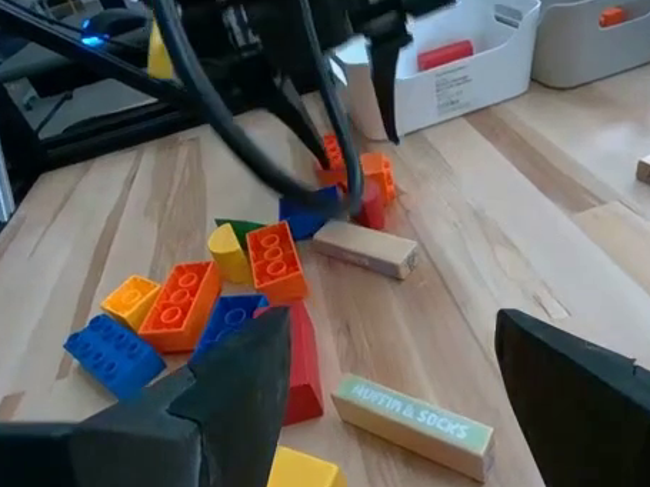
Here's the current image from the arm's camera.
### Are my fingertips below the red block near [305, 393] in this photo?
no

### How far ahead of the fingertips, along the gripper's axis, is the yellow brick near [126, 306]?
~18.0 cm

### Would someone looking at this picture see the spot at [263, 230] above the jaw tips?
yes

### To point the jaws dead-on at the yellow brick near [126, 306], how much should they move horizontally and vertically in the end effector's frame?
16.3 cm left, then 9.0 cm down

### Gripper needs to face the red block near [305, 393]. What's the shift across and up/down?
3.5 cm left, then 9.1 cm down

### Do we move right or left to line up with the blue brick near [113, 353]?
left

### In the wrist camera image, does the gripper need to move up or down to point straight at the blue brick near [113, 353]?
down

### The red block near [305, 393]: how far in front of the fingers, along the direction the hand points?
~9.2 cm

